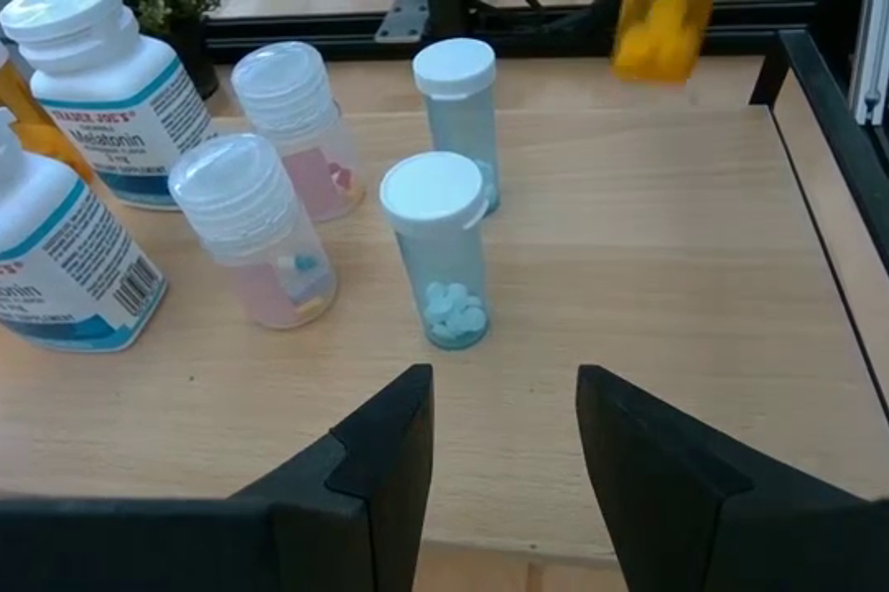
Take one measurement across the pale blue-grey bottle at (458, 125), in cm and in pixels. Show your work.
True span ≈ 2.2 cm
Endpoints: (431, 127), (495, 124)
Apparent span = √((495 - 431)² + (127 - 124)²) = 64 px
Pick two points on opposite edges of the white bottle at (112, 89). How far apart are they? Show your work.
True span ≈ 5.1 cm
Endpoints: (63, 129), (167, 45)
Apparent span = √((167 - 63)² + (129 - 45)²) = 134 px
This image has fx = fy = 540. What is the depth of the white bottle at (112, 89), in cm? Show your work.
Depth = focal length × true span / apparent span = 540 × 5.1 / 134 = 20.6 cm
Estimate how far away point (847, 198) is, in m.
0.167
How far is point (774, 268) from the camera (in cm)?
17.7
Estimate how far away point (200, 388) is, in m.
0.173
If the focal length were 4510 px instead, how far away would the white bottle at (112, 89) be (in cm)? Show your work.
Depth = focal length × true span / apparent span = 4510 × 5.1 / 134 = 171.6 cm
